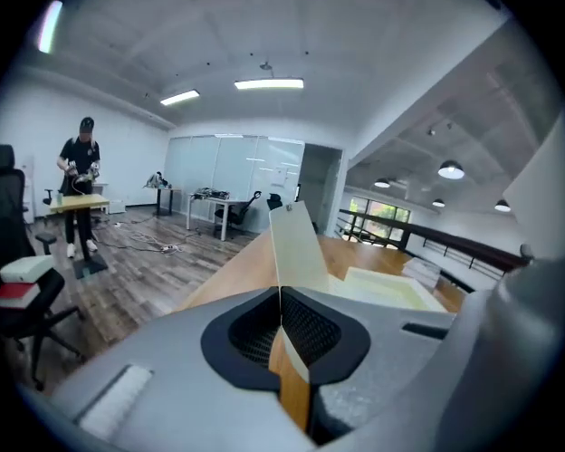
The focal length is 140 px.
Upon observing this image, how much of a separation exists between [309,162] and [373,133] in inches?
154.40

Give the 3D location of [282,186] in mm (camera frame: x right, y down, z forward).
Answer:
(-10, -892, 2965)

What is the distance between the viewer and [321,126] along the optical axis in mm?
2554

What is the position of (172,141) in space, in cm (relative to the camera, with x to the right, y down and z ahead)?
(-344.3, -261.3, 312.0)

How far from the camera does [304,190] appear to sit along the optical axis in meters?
5.653

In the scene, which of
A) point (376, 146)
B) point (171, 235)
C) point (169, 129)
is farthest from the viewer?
point (169, 129)

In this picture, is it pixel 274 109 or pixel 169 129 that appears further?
pixel 169 129

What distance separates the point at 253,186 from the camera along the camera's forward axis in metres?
3.036

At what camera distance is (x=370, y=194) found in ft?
15.970

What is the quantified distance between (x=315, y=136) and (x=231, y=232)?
2.835 m

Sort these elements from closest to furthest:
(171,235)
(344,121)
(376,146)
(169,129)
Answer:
(376,146)
(171,235)
(344,121)
(169,129)

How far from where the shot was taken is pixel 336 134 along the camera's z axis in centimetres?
253.7

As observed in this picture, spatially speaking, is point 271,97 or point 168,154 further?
point 168,154

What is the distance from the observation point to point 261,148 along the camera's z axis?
9.348ft

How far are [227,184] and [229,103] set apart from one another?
2.239 m

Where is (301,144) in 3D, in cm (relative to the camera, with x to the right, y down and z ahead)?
(41.7, -181.1, 273.2)

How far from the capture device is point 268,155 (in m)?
2.865

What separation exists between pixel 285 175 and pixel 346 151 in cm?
144.2

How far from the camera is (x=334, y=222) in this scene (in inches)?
115.81

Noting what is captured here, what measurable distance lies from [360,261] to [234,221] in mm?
2477

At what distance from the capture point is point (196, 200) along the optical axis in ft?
10.900

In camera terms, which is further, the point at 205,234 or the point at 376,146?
the point at 205,234

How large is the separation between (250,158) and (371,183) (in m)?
4.708
